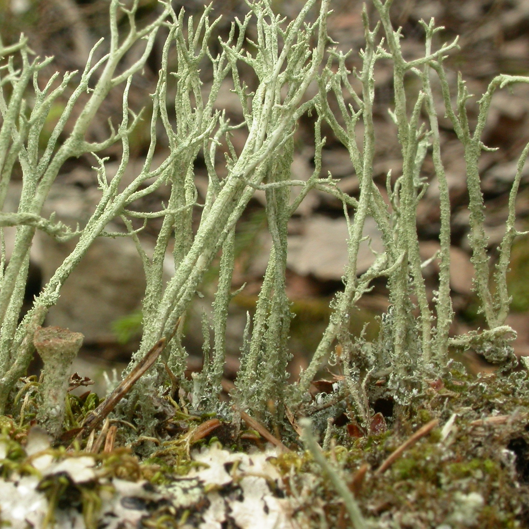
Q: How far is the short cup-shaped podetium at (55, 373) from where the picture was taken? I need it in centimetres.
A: It's about 13.4 centimetres away.
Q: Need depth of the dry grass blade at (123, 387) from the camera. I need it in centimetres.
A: About 13.7 centimetres from the camera.
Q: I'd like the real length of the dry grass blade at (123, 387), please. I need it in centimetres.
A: Roughly 1.8 centimetres.
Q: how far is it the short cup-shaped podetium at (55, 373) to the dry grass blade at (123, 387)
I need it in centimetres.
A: I'd say 1.0 centimetres.
